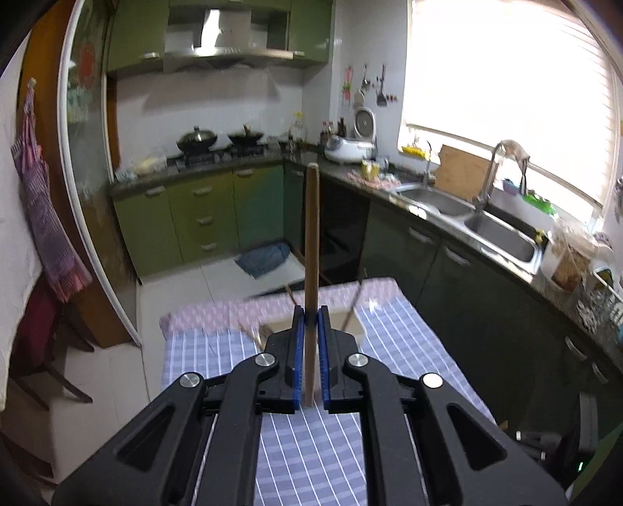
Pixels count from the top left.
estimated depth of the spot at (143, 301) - 144.4 centimetres
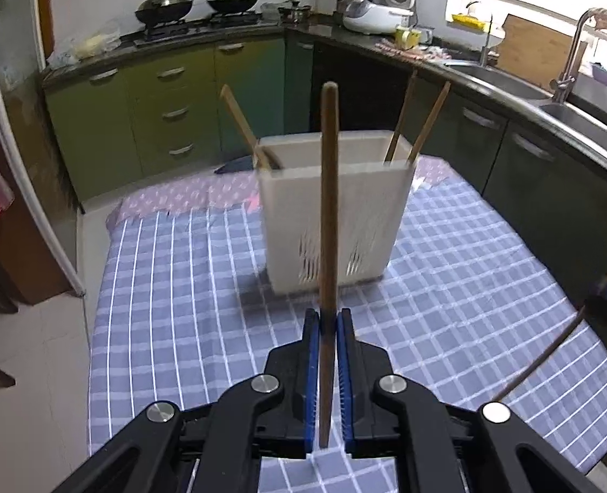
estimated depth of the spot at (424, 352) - 31.6 centimetres
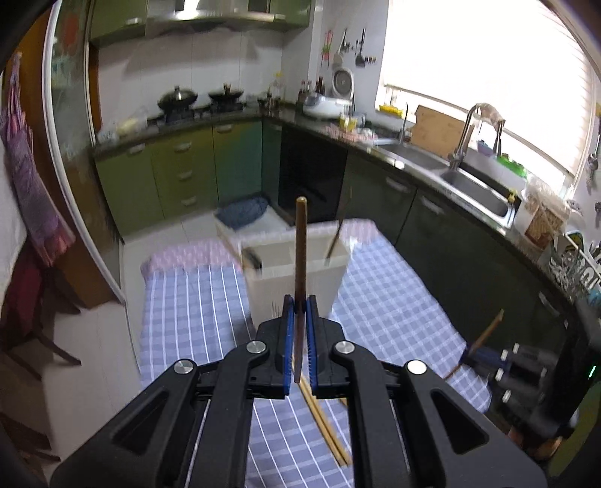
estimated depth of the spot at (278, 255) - 33.2 centimetres
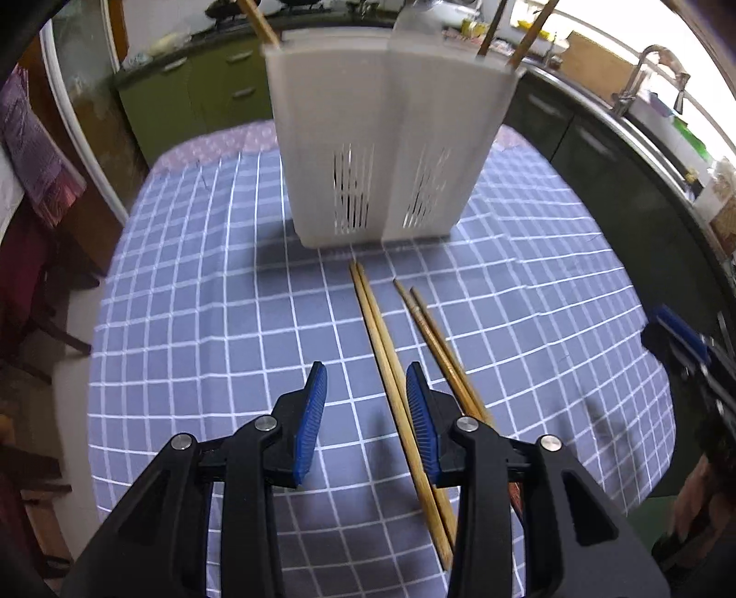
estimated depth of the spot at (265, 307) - 20.1 centimetres
